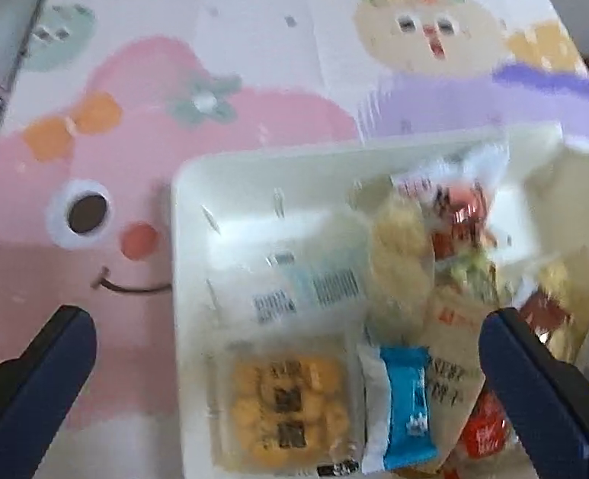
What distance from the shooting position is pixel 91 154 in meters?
0.400

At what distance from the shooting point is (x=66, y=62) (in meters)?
0.444

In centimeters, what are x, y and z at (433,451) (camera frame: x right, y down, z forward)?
(8.4, 13.1, 25.8)

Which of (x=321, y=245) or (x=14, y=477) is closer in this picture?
(x=14, y=477)

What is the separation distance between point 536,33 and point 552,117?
126mm

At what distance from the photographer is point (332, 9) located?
0.464m

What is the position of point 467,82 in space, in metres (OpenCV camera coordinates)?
(0.173, -0.151, 0.424)

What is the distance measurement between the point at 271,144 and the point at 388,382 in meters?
0.229

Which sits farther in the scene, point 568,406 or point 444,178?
point 444,178

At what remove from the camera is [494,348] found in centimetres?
10.8

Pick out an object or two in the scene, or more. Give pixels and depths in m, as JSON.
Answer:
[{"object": "blue packet", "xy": [408, 407], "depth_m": 0.257}, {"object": "counter", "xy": [209, 30], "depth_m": 0.454}, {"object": "white tray", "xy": [202, 197], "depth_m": 0.325}]

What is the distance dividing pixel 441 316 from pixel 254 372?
0.405 ft

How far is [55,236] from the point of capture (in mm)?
371

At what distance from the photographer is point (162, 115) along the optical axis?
0.415 metres

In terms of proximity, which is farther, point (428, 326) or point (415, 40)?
point (415, 40)

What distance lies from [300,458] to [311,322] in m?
0.086

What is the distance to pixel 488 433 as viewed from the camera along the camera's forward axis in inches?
10.69

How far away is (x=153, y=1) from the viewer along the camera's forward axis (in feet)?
1.560
